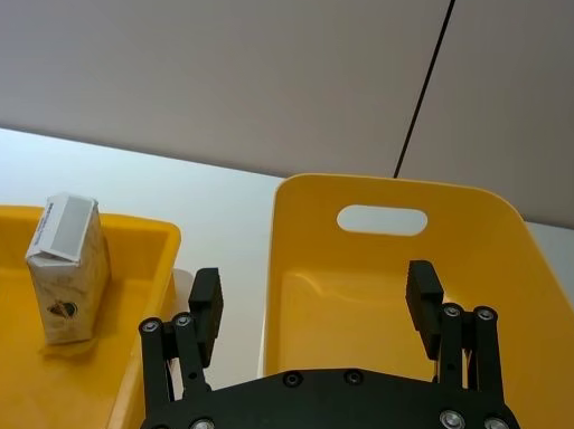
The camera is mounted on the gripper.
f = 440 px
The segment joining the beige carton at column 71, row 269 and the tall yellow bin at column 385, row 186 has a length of 24.5 cm.
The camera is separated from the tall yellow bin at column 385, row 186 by 36.9 cm.
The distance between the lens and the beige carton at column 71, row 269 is 29.0 cm.
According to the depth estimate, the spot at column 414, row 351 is 38.7 cm from the camera.
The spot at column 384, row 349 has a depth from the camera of 38.6 cm.
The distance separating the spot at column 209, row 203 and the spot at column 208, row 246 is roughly 6.2 cm.
